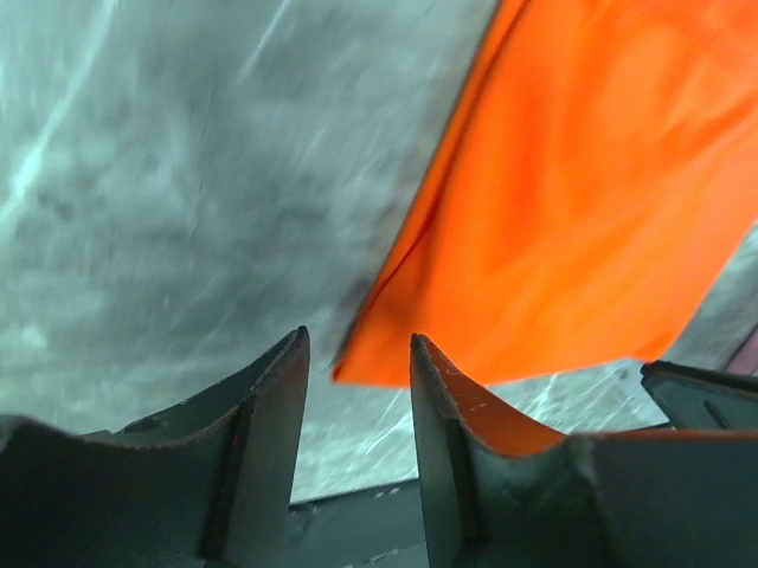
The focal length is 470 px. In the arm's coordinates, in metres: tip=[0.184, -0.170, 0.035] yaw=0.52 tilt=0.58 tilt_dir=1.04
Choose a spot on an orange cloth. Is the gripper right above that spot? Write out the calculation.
Orange cloth: pixel (583, 210)
Going straight down, the gripper lands at: (324, 298)
Gap right in the image ≈ 0.104 m
Gap up in the image ≈ 0.020 m
Image right, in the arm's axes = (cos(yaw), sin(yaw)) = (cos(0.52), sin(0.52)) = (0.868, 0.497)
Image up, in the arm's axes = (-sin(yaw), cos(yaw)) = (-0.497, 0.868)
Move = gap right × image right + gap up × image up = 0.104 × (0.868, 0.497) + 0.020 × (-0.497, 0.868) = (0.080, 0.069) m
New position = tip + move = (0.184, -0.170) + (0.080, 0.069) = (0.264, -0.101) m
Length of the move = √(0.080² + 0.069²) = 0.106 m
Lined up (within 0.02 m)? 0.106 ≥ 0.02, so no
